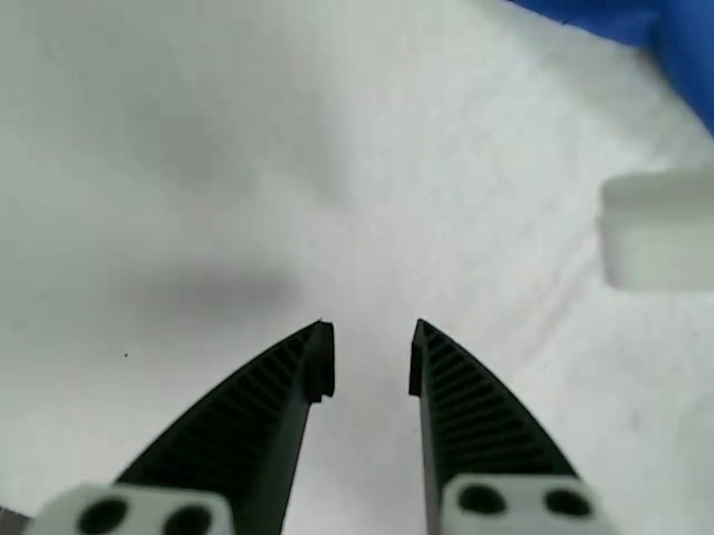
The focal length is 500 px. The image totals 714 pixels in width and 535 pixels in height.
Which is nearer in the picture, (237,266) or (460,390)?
(460,390)

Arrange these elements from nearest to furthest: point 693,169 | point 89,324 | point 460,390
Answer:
point 460,390 → point 693,169 → point 89,324

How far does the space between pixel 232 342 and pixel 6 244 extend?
77 millimetres

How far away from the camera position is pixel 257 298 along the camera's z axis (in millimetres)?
165

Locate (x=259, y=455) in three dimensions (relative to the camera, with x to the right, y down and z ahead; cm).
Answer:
(-1.7, 3.2, 8.8)

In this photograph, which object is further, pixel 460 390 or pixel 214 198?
pixel 214 198

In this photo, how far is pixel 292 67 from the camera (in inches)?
5.44

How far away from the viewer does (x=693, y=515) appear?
0.195 m

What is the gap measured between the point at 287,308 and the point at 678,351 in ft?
0.431

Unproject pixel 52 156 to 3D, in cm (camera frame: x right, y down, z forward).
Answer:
(-9.0, -3.3, 14.9)

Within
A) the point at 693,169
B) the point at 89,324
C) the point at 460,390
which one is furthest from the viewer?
the point at 89,324

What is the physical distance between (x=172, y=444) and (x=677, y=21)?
144 mm

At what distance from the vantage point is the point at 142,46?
5.41 inches

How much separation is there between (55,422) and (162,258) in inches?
3.21

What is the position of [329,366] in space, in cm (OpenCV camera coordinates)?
(-0.7, 2.5, 12.7)

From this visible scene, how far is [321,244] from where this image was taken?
157mm

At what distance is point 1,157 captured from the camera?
15.0 centimetres

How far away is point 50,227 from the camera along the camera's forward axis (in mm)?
158

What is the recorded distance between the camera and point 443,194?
15.0 cm

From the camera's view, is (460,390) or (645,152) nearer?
(460,390)

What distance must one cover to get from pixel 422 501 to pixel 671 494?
95mm

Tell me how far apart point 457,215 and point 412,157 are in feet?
0.074

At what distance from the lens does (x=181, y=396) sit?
0.591 ft
